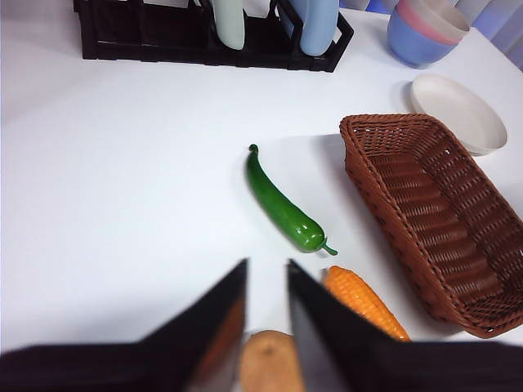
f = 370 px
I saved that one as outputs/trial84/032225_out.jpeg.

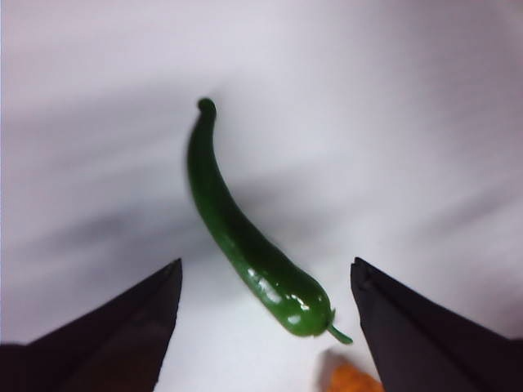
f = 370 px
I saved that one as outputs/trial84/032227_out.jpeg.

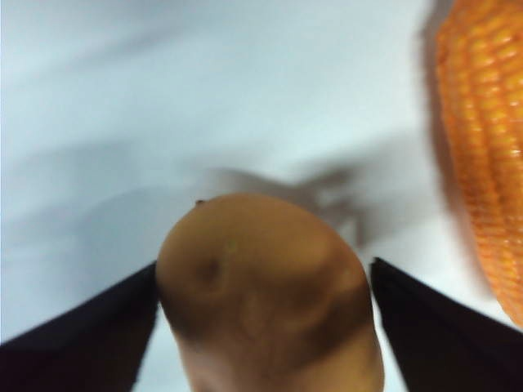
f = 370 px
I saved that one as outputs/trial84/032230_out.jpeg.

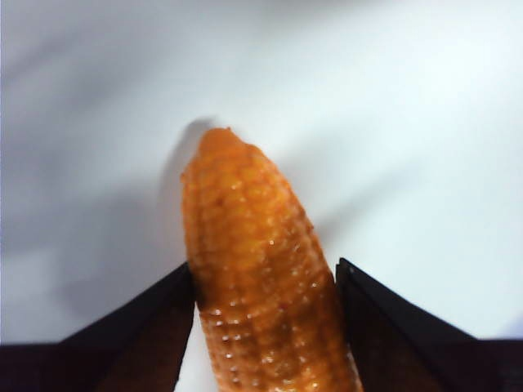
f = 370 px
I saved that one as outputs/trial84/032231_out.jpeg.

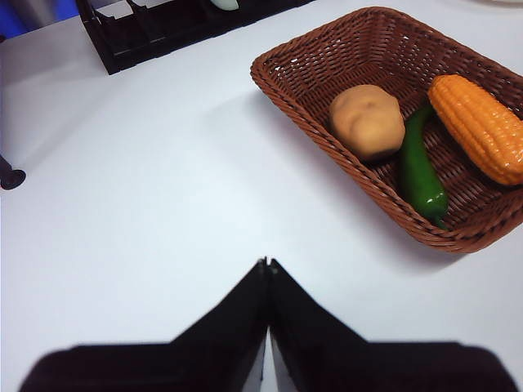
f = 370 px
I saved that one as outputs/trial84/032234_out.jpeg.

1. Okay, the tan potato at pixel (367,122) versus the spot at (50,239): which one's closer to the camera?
The tan potato at pixel (367,122), it seems.
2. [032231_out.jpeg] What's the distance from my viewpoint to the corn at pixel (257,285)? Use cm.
11.0 centimeters or so.
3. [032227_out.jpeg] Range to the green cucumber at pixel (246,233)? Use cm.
Estimated at 21.5 centimeters.
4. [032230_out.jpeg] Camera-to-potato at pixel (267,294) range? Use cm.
The depth is 9.7 centimeters.
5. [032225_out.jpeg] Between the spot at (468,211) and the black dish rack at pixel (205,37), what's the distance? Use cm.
It's about 43.7 centimeters.
